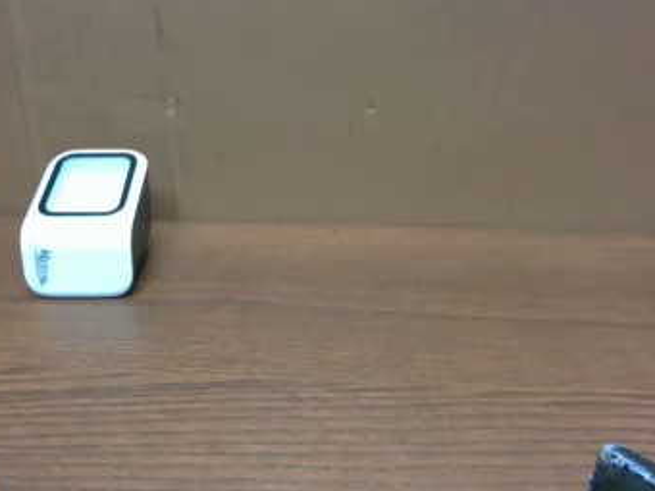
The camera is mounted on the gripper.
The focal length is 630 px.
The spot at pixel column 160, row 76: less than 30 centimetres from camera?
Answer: Nope.
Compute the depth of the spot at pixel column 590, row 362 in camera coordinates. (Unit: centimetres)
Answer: The spot at pixel column 590, row 362 sits about 43.4 centimetres away.
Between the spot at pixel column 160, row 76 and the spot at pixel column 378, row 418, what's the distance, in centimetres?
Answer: Estimated: 38.6 centimetres.
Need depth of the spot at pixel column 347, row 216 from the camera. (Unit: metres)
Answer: 0.638 metres from the camera.
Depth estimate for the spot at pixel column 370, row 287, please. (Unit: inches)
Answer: I'd estimate 20.4 inches.
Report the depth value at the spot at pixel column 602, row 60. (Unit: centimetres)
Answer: The depth is 56.9 centimetres.
